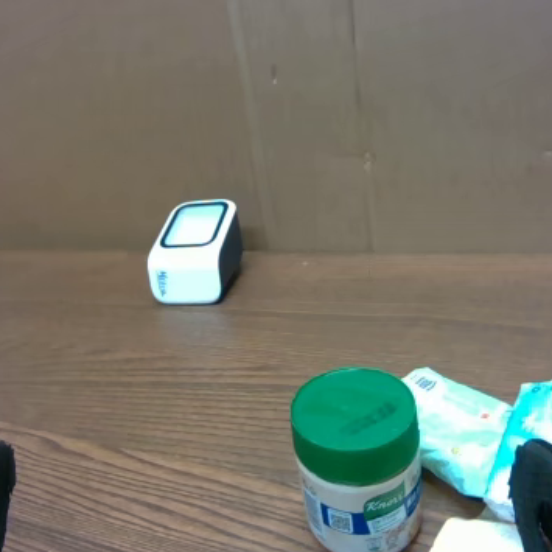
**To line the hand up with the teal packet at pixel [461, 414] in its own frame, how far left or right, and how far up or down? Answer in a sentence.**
The alignment correction needed for the teal packet at pixel [461, 414] in the end effector's frame is 0.120 m to the right and 0.144 m down.

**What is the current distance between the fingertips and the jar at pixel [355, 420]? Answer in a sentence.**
The distance from the fingertips to the jar is 0.165 m.

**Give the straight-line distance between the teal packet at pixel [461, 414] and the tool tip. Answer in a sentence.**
From the fingertips, the distance to the teal packet at pixel [461, 414] comes to 0.265 m.

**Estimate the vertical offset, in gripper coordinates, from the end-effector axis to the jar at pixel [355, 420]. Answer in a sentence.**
The TCP, moving up or down in the end effector's frame to center on the jar at pixel [355, 420], needs to go 0.098 m down.

